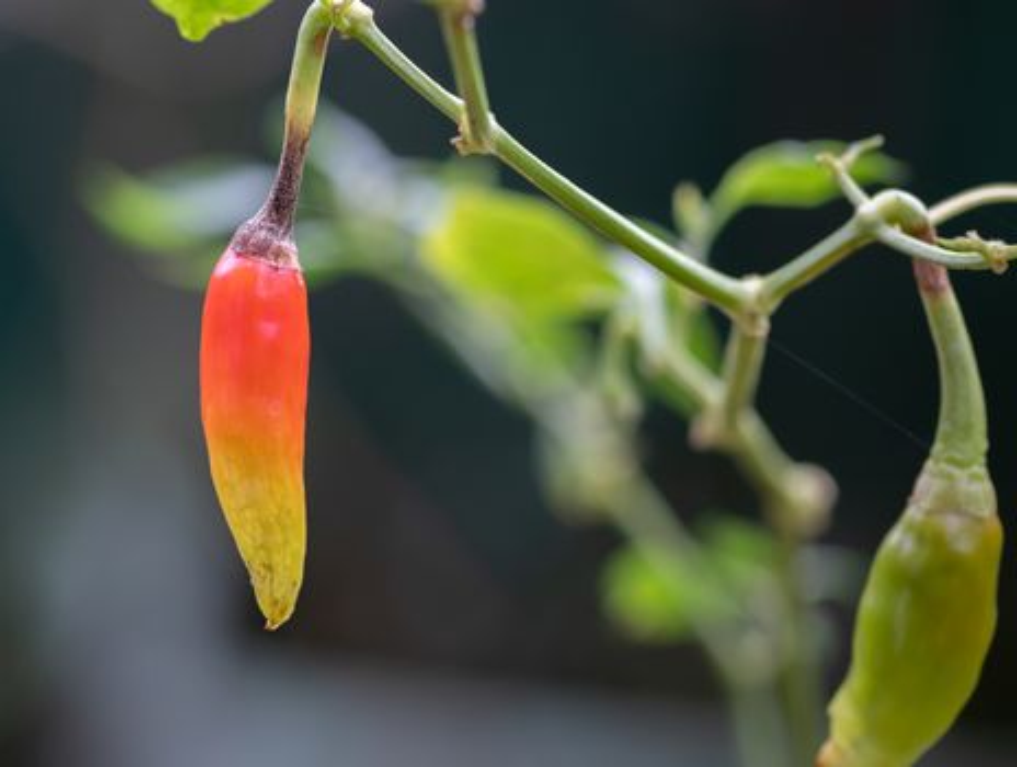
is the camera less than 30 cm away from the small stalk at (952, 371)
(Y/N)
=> Y.
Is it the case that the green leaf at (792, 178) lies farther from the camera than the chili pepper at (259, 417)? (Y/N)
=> Y.
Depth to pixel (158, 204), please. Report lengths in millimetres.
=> 279 mm.
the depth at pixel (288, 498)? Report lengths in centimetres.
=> 14.7 cm.
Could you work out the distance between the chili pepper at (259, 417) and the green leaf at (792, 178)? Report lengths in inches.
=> 2.9 in.
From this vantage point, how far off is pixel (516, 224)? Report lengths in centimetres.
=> 22.0 cm.
